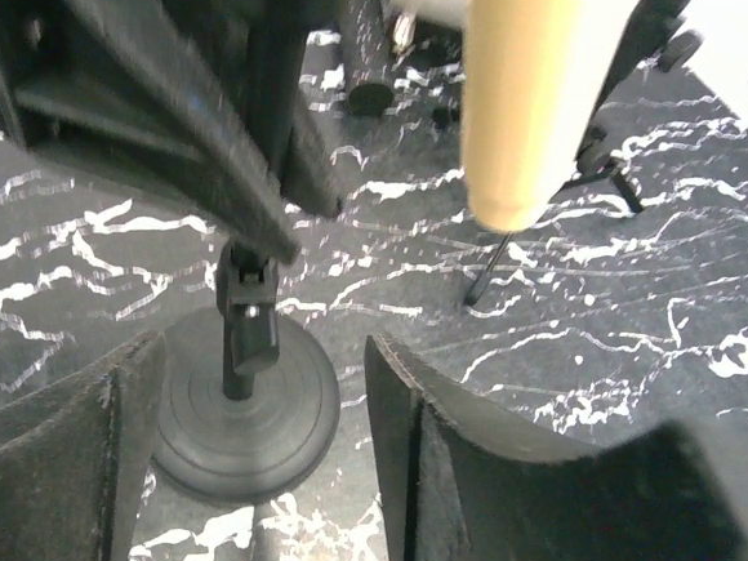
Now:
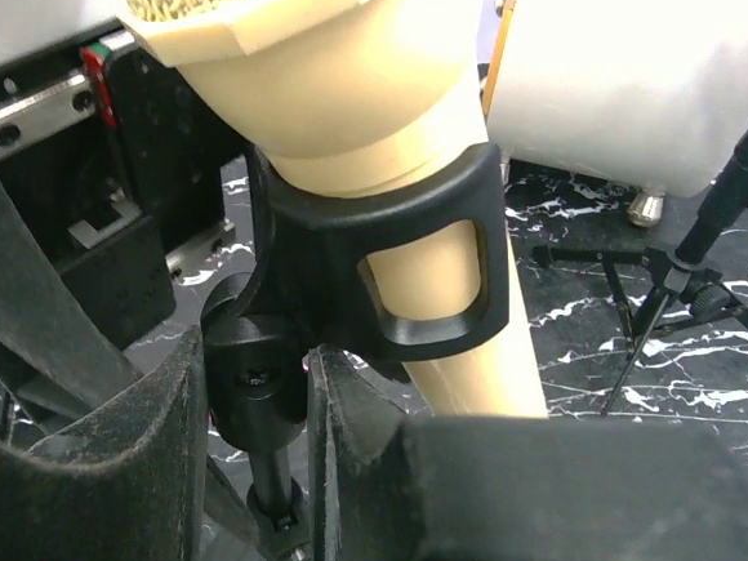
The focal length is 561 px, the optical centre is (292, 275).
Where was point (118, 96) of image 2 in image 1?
moved
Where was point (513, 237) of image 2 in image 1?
[413, 100]
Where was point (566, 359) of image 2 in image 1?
[459, 217]
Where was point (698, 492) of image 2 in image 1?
on the gripper
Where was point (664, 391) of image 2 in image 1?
[543, 247]
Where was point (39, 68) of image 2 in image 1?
moved
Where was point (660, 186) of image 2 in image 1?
hidden
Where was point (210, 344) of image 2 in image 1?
moved
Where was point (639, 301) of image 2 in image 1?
hidden
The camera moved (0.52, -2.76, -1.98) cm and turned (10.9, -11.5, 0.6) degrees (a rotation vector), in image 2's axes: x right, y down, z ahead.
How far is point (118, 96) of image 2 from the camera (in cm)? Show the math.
In image 1: it moved, so can't triangulate
Depth ≈ 13.3 cm
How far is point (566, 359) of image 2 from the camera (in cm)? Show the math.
In image 1: (459, 217)
Lens distortion: small
Corrected for the turn = (459, 217) rotated by (-10.9, 11.5, -0.6) degrees = (591, 322)
Disparity in y = 322 - 359 = -37 px
Pixels from centre = 322 - 275 = 47 px
Depth = (focal length × move down - pixels from centre × move ahead) / disparity = (561 × (-2.76) - 47 × (-1.98)) / (-37) = (-1548.36 - (-93.06)) / (-37) = -1455.3 / (-37) = 39.3 cm
